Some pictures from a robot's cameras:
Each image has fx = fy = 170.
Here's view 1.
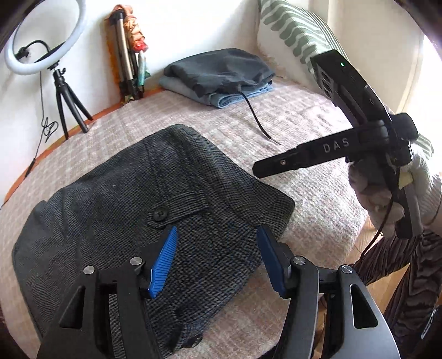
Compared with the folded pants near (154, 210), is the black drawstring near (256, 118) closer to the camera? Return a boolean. False
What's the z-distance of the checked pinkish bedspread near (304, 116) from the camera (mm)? Around 329 millimetres.
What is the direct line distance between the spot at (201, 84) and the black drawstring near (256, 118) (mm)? Around 135 millimetres.
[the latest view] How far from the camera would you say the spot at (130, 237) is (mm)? Around 147 millimetres.
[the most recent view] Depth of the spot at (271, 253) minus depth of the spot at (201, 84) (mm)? Around -227 millimetres.
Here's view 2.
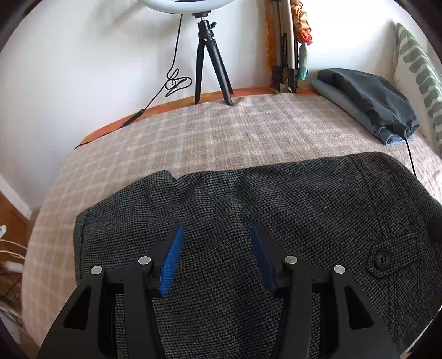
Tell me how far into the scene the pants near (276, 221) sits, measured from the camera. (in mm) Around 132 millimetres.
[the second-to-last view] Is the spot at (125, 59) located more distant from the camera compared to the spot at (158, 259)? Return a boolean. True
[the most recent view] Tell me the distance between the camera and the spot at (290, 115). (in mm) Around 286 millimetres.
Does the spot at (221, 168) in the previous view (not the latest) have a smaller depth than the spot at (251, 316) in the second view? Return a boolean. False
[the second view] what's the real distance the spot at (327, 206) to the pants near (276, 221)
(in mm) Around 50 millimetres.
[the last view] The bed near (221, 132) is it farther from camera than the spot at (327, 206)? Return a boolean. True
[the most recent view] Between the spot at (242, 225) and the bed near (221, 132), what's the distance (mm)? Around 179 millimetres.
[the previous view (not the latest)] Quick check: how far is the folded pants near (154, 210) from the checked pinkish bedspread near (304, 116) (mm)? Around 354 millimetres.
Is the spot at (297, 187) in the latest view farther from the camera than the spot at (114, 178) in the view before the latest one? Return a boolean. False
